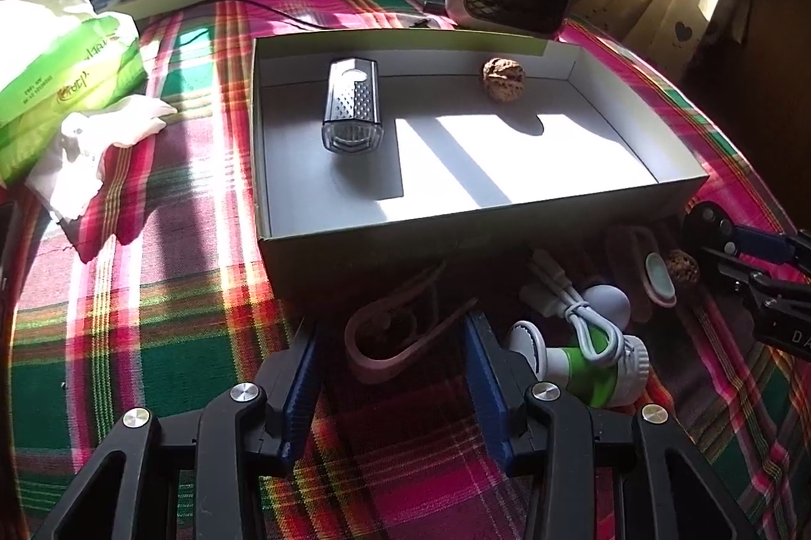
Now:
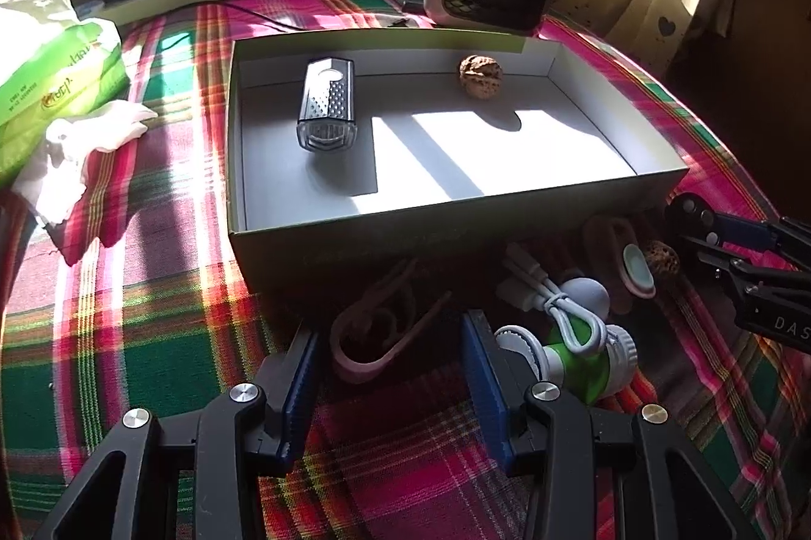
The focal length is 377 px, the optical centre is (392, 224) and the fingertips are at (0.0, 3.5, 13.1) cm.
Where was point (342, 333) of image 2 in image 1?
[357, 333]
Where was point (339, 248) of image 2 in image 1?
[369, 254]
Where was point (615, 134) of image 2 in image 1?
[636, 140]
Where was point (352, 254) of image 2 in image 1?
[381, 259]
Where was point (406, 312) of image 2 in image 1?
[429, 315]
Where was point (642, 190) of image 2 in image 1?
[662, 197]
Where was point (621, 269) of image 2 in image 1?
[643, 278]
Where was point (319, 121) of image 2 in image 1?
[345, 123]
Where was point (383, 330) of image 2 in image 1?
[402, 331]
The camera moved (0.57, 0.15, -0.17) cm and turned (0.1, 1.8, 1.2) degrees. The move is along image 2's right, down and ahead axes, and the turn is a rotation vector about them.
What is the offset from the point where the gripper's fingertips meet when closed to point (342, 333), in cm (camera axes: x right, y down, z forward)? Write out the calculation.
Same point in image 1: (357, 333)
Lens distortion: too large to triangulate
Estimated depth ≈ 11.2 cm
Right of the camera ≈ -1.6 cm
Down from the camera ≈ 3.4 cm
Offset = (right, down, depth) - fingertips = (-1.6, 3.4, 11.2) - (0.0, 3.5, 13.1) = (-1.6, -0.1, -1.9) cm
Between the fingers? yes
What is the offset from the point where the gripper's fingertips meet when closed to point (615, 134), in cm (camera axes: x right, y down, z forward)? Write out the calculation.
Same point in image 1: (636, 140)
Lens distortion: too large to triangulate
Estimated depth ≈ 22.2 cm
Right of the camera ≈ 15.4 cm
Down from the camera ≈ -6.2 cm
Offset = (right, down, depth) - fingertips = (15.4, -6.2, 22.2) - (0.0, 3.5, 13.1) = (15.4, -9.7, 9.1) cm
Between the fingers? no
